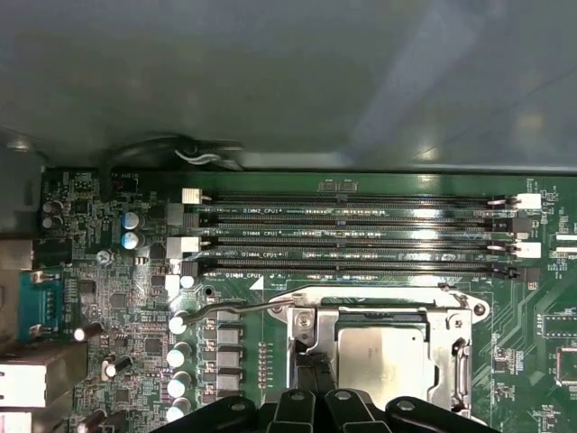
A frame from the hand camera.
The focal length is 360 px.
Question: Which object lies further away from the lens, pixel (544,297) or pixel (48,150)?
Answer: pixel (544,297)

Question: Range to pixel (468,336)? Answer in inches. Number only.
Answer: 6.3

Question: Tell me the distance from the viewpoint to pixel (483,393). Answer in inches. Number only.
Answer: 6.5

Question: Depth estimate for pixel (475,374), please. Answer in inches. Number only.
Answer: 6.5

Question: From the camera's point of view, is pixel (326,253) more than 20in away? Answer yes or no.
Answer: no

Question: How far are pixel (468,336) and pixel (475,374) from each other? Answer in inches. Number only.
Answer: 0.8

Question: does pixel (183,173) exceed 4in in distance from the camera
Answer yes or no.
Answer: yes

